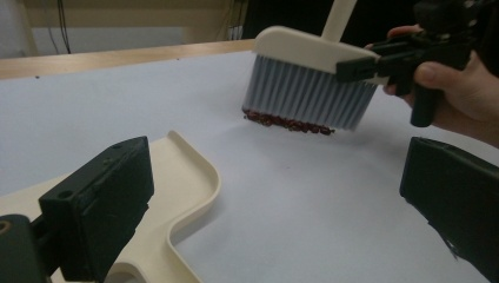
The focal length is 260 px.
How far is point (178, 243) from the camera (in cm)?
19.4
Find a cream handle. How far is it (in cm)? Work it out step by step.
Position in the image: (331, 31)
Edges: (328, 15), (346, 22)
Apparent size = sqrt((346 - 328)^2 + (22 - 15)^2) = 19 px
True size: about 1.9 cm
Depth = focal length * true size / apparent size = 260 * 1.9 / 19 = 26.0 cm
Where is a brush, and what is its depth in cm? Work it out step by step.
Position in the image: (298, 99)
Edges: (242, 106), (373, 53)
Apparent size = sqrt((373 - 242)^2 + (106 - 53)^2) = 141 px
True size: about 15.8 cm
Depth = focal length * true size / apparent size = 260 * 15.8 / 141 = 29.1 cm
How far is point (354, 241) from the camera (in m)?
0.231
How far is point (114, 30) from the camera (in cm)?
134.5
